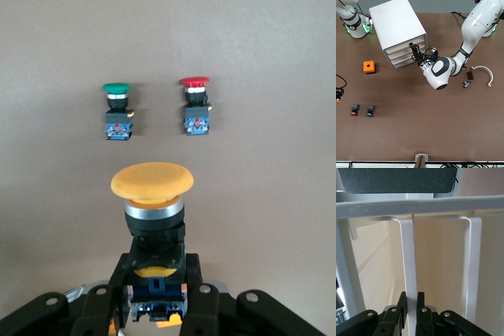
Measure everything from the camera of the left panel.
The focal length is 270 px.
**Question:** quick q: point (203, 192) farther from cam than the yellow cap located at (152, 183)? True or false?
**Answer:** true

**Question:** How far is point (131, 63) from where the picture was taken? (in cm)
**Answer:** 38.4

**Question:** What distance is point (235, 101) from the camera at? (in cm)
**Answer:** 39.1

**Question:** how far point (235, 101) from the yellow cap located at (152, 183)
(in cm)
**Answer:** 30.5

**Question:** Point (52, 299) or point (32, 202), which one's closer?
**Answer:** point (52, 299)

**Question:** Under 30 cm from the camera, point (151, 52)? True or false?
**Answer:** false

